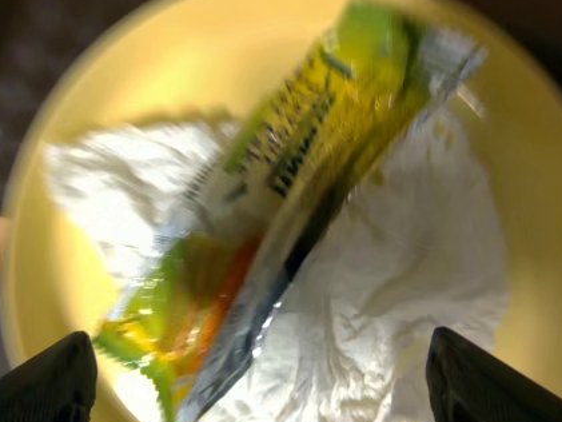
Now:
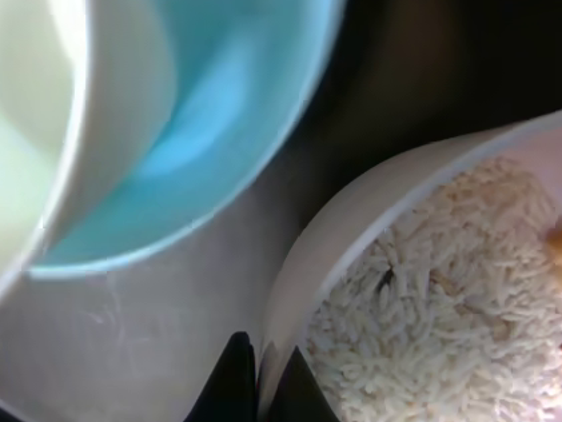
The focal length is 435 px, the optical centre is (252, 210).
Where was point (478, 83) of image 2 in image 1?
out of view
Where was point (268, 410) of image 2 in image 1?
on the gripper
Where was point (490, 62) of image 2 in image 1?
out of view
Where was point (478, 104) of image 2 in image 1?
out of view
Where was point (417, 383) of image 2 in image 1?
out of view
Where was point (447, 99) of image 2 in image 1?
out of view
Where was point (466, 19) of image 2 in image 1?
out of view
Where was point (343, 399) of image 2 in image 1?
out of view
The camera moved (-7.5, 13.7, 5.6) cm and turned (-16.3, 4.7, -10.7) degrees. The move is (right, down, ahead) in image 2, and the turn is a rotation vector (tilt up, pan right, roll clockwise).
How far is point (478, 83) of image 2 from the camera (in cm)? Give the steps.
In image 1: out of view, so can't triangulate
Estimated depth ~ 12.8 cm
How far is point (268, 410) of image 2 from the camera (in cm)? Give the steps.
In image 1: it moves with the camera, so can't triangulate
Estimated depth ~ 6.9 cm
